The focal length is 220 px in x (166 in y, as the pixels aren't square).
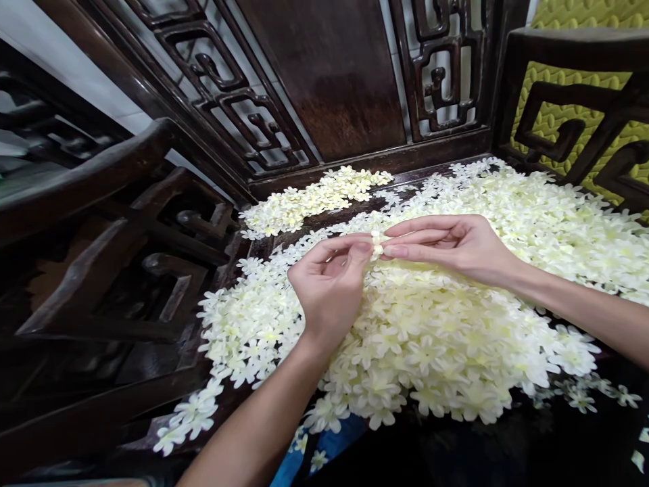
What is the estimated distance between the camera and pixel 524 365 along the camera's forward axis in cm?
14.8

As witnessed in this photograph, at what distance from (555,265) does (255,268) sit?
0.43 metres

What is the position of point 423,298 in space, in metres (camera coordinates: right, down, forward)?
(0.098, 0.074, 0.204)

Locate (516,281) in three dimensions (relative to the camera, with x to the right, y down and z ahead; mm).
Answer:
(161, 44, 149)

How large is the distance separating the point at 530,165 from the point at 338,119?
36.4cm

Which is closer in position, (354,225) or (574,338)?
(574,338)

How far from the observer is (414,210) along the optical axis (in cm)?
33.6

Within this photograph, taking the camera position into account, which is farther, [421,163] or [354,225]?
[421,163]

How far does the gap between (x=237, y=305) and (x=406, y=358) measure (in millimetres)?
246

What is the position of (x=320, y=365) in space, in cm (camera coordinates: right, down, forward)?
(-0.1, 14.3, 20.6)

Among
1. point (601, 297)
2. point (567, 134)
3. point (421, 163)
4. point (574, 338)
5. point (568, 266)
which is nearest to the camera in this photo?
point (601, 297)

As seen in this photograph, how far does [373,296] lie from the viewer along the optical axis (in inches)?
8.89

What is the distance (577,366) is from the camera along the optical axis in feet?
0.46

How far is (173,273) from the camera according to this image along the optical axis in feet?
1.14

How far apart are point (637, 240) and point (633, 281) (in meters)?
0.07

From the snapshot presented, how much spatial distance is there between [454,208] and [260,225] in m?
0.36

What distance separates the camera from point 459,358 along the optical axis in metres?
0.16

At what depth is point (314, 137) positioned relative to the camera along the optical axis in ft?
1.37

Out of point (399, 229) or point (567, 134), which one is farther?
point (567, 134)

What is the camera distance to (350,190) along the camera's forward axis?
0.46 metres

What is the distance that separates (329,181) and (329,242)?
298mm

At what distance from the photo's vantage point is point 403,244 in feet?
0.60

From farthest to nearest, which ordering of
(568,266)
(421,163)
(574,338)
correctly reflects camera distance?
1. (421,163)
2. (568,266)
3. (574,338)
